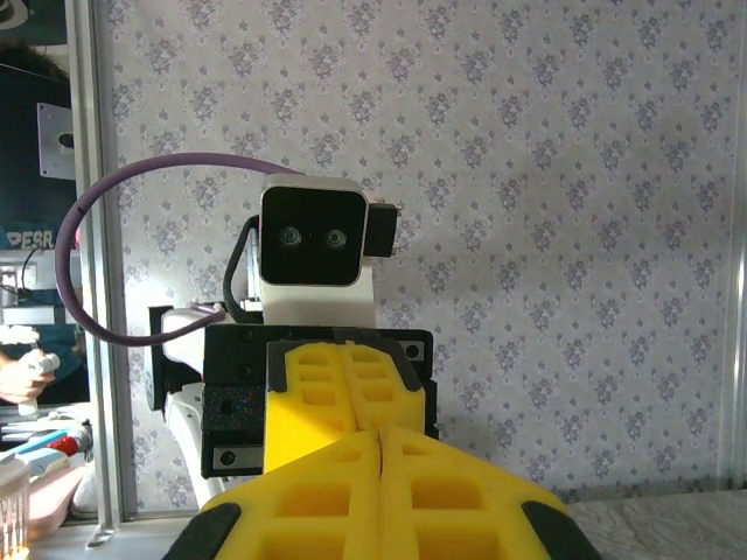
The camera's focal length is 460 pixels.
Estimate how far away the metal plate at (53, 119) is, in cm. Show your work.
Physical size ≈ 11.6 cm
Edge pixels: (54, 106), (57, 178)
Size in pixels = √((57 − 54)² + (178 − 106)²) = 72 px
Depth = focal length × physical size / size in pixels = 460 × 11.6 / 72 = 74.1 cm
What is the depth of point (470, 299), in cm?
72.6
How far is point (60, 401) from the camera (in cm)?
103.7
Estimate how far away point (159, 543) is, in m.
0.621
